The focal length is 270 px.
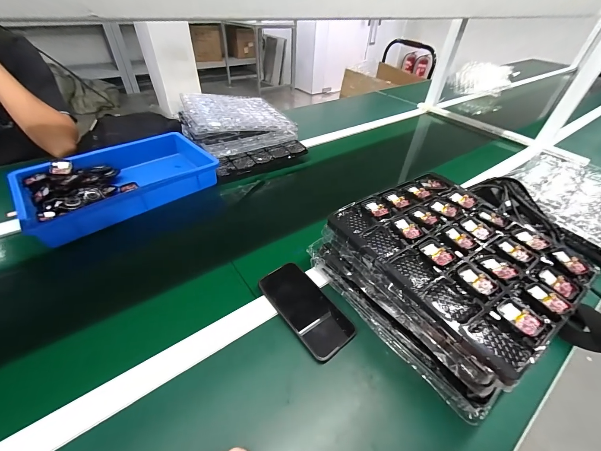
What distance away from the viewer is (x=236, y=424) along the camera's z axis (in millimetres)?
321

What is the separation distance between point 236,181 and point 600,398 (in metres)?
1.399

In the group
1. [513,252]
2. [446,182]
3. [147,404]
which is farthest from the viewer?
[446,182]

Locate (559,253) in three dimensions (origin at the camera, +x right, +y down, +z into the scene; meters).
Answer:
(0.371, 0.040, 0.382)

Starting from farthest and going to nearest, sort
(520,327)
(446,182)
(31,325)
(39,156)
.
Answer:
(31,325) → (39,156) → (446,182) → (520,327)

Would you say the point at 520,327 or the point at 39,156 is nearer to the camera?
the point at 520,327

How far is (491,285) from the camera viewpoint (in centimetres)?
33.2

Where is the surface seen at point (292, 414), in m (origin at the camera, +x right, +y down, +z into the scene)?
(-0.010, 0.231, 0.326)

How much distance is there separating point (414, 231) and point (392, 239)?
38 mm

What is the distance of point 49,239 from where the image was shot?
0.492 metres

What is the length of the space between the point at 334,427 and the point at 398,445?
2.96 inches

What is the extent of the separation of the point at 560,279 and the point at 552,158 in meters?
0.580

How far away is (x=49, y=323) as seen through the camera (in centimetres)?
103.7

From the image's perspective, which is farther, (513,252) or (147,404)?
(513,252)

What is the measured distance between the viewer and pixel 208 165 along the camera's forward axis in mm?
631

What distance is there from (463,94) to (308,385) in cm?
158.2

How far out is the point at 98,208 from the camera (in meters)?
0.518

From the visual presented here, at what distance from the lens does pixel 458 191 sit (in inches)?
18.55

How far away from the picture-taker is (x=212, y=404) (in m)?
0.336

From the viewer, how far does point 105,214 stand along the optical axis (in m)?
0.531

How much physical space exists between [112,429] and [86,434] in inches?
1.00

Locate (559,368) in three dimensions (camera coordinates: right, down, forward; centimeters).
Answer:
(36.9, 20.3, 37.9)

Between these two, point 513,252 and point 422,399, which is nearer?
point 422,399
